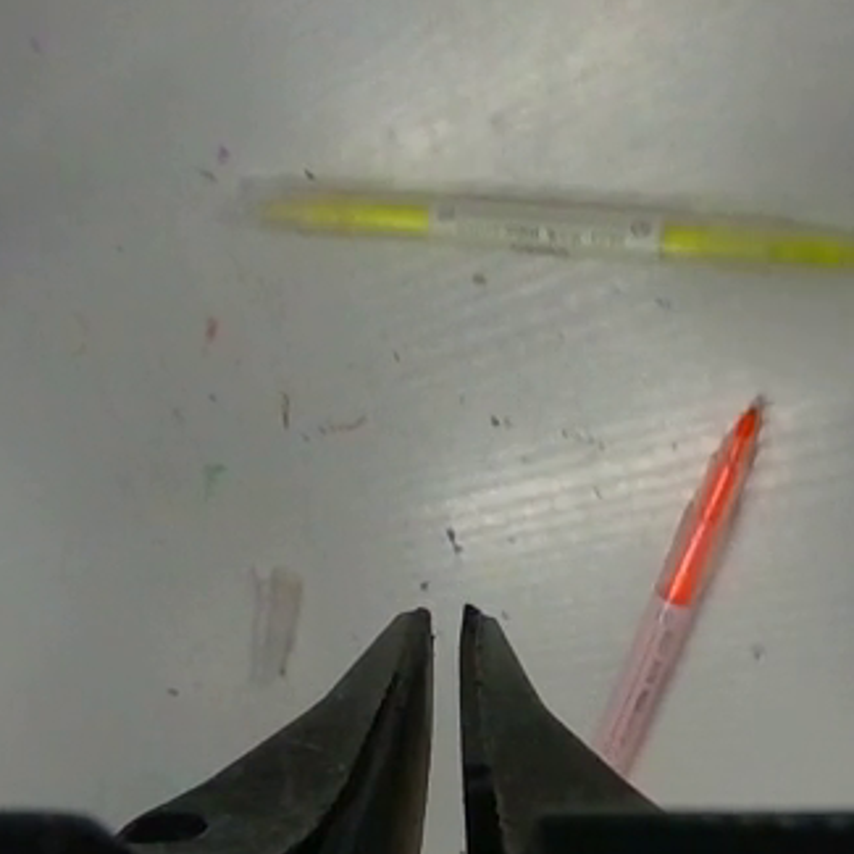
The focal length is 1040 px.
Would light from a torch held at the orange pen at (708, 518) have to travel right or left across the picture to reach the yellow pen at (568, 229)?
left

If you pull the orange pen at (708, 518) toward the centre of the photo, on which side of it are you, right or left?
left

